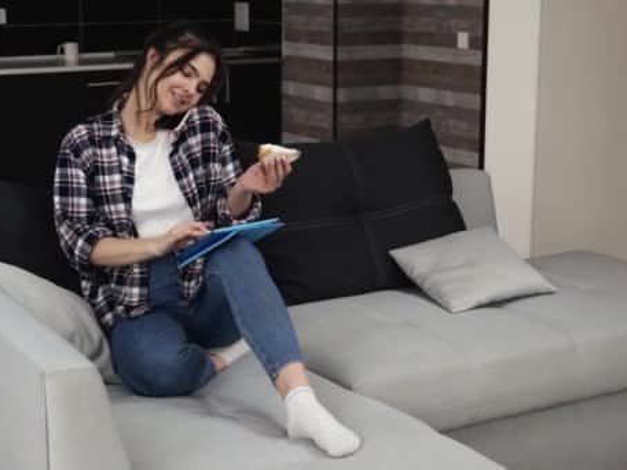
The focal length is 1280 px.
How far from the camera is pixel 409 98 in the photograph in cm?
594

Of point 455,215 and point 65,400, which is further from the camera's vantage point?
point 455,215

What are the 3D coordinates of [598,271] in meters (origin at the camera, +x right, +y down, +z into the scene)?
(0.86, 0.11, 3.88)

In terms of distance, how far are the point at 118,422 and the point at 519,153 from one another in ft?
8.91

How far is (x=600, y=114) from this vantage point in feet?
16.5

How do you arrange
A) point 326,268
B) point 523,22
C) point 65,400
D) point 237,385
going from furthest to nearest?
point 523,22
point 326,268
point 237,385
point 65,400

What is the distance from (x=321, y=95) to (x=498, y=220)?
149 cm

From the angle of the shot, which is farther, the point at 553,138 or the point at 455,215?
the point at 553,138

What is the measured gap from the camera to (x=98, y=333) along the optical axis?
9.61 feet

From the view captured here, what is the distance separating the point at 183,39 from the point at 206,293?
1.95 feet

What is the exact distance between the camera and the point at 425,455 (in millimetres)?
2509

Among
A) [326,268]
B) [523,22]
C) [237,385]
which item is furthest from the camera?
[523,22]

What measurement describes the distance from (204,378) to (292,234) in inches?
30.7

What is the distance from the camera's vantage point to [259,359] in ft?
8.99

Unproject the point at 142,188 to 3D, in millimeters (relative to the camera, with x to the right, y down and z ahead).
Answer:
(-399, -107, 2991)

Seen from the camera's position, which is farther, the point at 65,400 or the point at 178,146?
the point at 178,146

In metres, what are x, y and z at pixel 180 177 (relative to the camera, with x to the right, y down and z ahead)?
(-0.31, -0.14, 3.04)

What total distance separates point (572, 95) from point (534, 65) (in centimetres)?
21

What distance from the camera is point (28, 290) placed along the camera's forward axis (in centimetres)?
284

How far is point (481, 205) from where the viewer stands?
4.01 m

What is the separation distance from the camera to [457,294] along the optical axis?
348cm

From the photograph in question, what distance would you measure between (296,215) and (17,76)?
2.91 meters

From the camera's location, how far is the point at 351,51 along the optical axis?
19.7ft
